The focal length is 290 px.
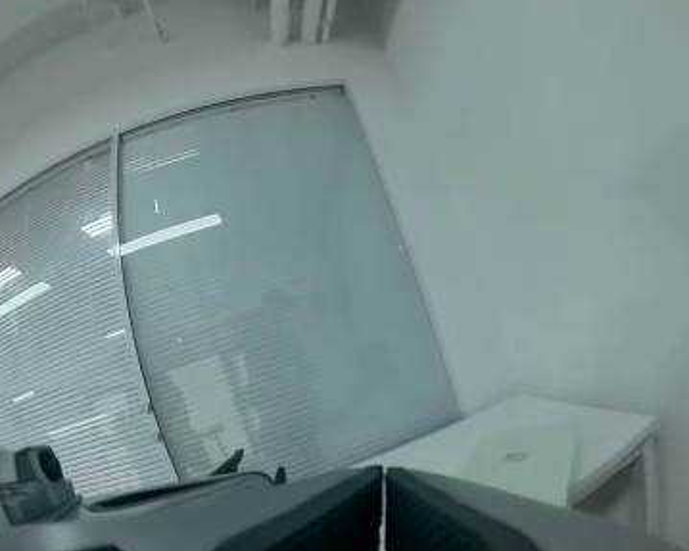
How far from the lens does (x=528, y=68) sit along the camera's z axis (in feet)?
2.263

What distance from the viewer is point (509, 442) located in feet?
1.778

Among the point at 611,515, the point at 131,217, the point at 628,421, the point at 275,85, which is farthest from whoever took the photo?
the point at 275,85

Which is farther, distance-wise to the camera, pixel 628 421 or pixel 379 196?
pixel 379 196

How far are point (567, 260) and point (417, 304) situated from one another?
1.883 feet

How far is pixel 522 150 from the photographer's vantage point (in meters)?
0.809

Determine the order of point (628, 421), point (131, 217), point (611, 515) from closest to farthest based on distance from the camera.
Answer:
1. point (628, 421)
2. point (611, 515)
3. point (131, 217)

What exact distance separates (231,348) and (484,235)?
1.058 meters

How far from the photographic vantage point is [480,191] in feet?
3.441

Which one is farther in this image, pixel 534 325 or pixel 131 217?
pixel 131 217

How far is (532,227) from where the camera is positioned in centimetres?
84.2

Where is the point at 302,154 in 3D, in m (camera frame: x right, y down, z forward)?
(-0.188, -0.525, 1.249)

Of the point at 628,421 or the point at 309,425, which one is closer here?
the point at 628,421

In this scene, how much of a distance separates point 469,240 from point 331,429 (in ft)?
3.135

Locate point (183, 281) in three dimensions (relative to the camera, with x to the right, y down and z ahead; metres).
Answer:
(-0.602, 0.009, 1.041)

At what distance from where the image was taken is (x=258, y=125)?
1266 mm

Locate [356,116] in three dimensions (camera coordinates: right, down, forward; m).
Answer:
(0.040, -0.771, 1.350)

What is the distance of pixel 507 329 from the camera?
105.3 centimetres

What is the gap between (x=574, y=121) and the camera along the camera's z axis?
0.606 meters

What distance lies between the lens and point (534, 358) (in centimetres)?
92.8

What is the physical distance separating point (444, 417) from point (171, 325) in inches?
43.19

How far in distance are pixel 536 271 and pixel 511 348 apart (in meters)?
0.374

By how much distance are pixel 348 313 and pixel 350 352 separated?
14.4cm
